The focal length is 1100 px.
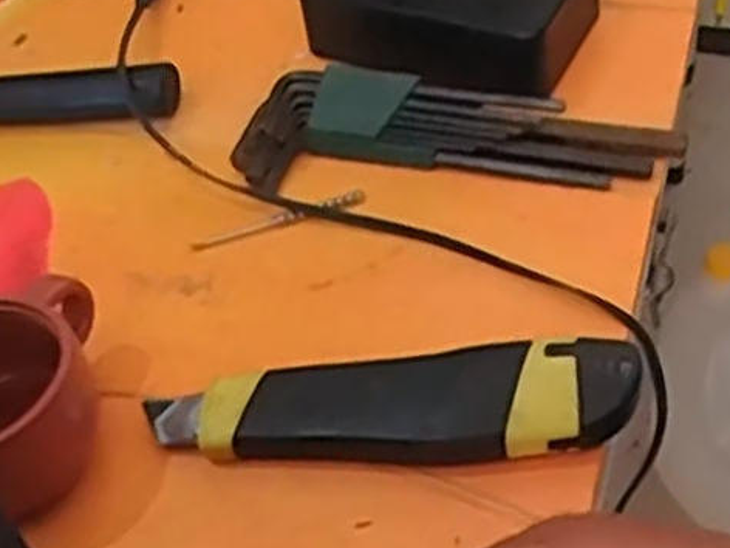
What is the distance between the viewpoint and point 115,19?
562mm

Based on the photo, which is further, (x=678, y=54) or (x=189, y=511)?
(x=678, y=54)

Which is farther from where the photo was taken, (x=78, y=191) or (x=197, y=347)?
(x=78, y=191)

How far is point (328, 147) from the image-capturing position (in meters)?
0.46

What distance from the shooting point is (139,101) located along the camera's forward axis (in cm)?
48.7

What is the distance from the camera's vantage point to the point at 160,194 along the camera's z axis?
1.517 feet

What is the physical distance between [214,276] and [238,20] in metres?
0.17

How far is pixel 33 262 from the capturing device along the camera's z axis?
0.45 meters

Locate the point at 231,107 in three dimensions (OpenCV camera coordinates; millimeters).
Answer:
(-60, -75, 501)

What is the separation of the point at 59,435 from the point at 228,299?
8.6 centimetres

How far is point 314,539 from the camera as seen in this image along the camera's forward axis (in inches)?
13.67

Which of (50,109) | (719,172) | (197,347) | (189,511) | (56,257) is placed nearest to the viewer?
(189,511)

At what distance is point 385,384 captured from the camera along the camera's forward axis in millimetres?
363

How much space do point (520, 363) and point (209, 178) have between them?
0.17m

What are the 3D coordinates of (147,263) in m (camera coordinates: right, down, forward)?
(-0.085, -0.004, 0.438)

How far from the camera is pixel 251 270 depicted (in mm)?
429

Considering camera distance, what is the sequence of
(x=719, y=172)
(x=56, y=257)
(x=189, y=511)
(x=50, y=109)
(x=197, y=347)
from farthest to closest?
(x=719, y=172) → (x=50, y=109) → (x=56, y=257) → (x=197, y=347) → (x=189, y=511)

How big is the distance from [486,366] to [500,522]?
0.169 feet

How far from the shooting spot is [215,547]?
0.35 m

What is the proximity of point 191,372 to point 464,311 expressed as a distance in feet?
0.33

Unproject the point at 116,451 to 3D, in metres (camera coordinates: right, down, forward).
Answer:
(-0.083, 0.060, 0.378)

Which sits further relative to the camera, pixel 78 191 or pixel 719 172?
pixel 719 172

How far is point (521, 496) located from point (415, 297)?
0.305ft
